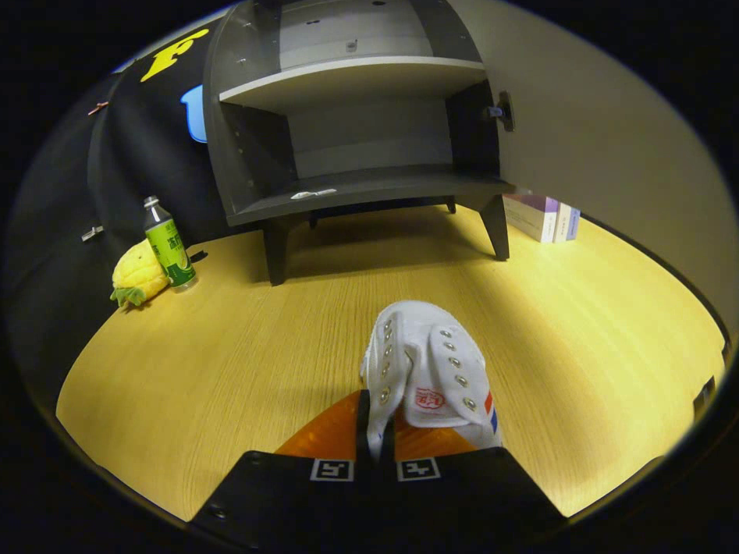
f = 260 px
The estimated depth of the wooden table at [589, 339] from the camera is 184 mm.
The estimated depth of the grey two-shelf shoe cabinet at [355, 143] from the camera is 458 mm.
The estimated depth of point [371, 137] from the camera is 451 mm.
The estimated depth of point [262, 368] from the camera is 227 mm.
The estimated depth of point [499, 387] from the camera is 173 mm.
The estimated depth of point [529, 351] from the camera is 196 mm.
